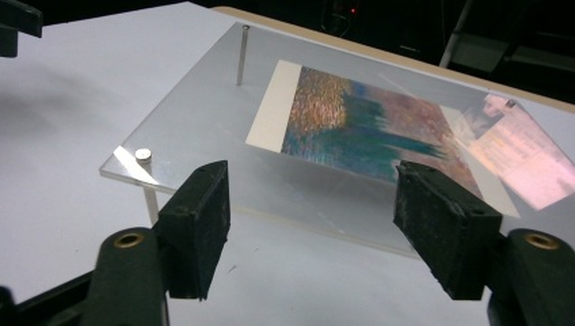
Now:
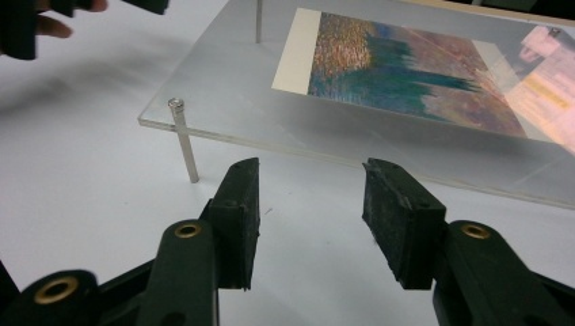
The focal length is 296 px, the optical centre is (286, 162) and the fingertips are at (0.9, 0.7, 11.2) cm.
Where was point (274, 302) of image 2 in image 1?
out of view
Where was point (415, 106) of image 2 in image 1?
[385, 171]
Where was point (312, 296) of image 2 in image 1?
out of view
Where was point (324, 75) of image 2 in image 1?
[299, 132]
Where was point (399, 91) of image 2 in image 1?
[370, 154]
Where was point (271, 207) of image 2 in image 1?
[236, 264]
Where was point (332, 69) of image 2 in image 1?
[308, 127]
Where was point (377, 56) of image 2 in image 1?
[352, 115]
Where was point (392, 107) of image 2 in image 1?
[363, 171]
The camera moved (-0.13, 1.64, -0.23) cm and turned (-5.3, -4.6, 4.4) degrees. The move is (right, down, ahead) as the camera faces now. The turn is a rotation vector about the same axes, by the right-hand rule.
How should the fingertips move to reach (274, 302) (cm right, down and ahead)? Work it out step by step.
Match in image 1: out of view, so can't triangulate
Depth ≈ 15.1 cm
Right of the camera = (x - centre x) × depth / focal length = (274 - 286) × 15.1 / 296 = -0.6 cm
Down from the camera = (y - centre y) × depth / focal length = (302 - 162) × 15.1 / 296 = 7.1 cm
Offset = (right, down, depth) - fingertips = (-0.6, 7.1, 15.1) - (0.9, 0.7, 11.2) = (-1.5, 6.4, 3.9) cm
Would the fingertips close on that exact spot? no
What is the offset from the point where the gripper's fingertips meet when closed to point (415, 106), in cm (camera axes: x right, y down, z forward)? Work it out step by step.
Match in image 1: (385, 171)
Lens distortion: small
Without the rotation = (385, 171) rotated by (5.3, 4.6, -4.4) degrees = (412, 135)
Shift in y = 135 - 106 = 29 px
Pixels from centre = 135 - 162 = -27 px
Depth = (focal length × move down - pixels from centre × move ahead) / shift = (296 × 1.64 - (-27) × (-0.23)) / 29 = (485.44 - 6.21) / 29 = 479.23 / 29 = 16.5 cm
Right of the camera = (x - centre x) × depth / focal length = (415 - 286) × 16.5 / 296 = 7.2 cm
Down from the camera = (y - centre y) × depth / focal length = (106 - 162) × 16.5 / 296 = -3.1 cm
Offset = (right, down, depth) - fingertips = (7.2, -3.1, 16.5) - (0.9, 0.7, 11.2) = (6.3, -3.8, 5.3) cm
Would the fingertips close on that exact spot? no
